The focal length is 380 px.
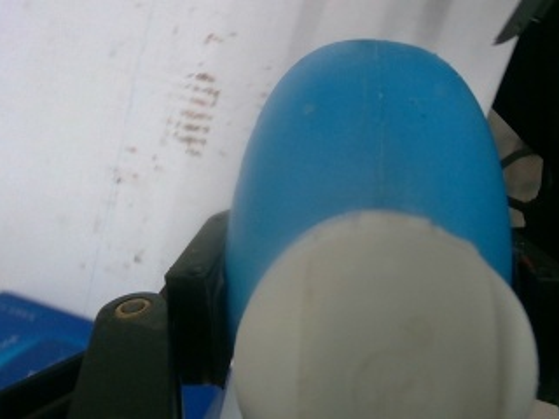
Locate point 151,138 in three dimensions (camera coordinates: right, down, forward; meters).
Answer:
(-0.115, -0.064, 0.354)

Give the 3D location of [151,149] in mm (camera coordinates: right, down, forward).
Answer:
(-115, -55, 356)

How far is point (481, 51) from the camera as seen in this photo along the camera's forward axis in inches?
11.54

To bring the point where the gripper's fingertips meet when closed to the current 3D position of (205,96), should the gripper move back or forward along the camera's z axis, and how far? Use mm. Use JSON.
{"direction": "forward", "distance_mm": 227}

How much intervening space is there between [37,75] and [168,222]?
0.180 meters

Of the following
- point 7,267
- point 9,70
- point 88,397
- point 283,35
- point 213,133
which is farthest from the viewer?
point 7,267

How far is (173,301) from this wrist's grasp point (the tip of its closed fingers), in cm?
5.5

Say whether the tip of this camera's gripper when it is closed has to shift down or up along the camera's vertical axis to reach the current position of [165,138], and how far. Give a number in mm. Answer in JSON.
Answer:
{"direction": "up", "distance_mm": 71}

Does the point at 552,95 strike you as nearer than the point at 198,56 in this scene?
No

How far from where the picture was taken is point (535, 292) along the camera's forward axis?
7.1cm

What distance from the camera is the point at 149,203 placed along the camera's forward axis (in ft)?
1.193

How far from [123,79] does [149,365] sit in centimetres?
34.6

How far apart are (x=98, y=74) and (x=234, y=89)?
0.416 feet

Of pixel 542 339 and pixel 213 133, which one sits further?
pixel 213 133

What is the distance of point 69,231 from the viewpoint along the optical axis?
383 millimetres

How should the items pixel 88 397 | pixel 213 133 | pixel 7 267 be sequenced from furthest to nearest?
1. pixel 7 267
2. pixel 213 133
3. pixel 88 397

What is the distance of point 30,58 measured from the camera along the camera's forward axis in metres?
0.365

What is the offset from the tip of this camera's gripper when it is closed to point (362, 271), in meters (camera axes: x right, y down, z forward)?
(-0.007, 0.002, -0.057)

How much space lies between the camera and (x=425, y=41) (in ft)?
0.985

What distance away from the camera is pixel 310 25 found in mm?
315

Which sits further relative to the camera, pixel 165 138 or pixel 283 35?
pixel 165 138

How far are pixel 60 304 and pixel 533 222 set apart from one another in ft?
1.682

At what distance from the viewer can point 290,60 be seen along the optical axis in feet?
1.057

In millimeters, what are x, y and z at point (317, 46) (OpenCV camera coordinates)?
(32, -137, 316)

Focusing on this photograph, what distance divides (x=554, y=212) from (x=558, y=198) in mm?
15

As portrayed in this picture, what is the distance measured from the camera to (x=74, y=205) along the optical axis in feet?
1.240

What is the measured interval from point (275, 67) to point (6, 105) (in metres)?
0.257
